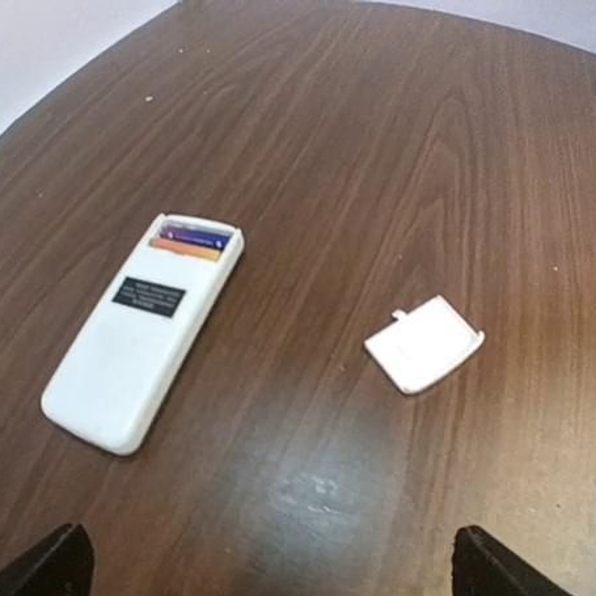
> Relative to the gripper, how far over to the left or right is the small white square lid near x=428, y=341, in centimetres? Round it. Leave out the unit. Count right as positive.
+7
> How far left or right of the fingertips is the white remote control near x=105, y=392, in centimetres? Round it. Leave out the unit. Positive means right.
-7
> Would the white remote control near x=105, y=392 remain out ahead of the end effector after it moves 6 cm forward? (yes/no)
Yes
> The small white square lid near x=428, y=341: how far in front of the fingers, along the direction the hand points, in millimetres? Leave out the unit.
116
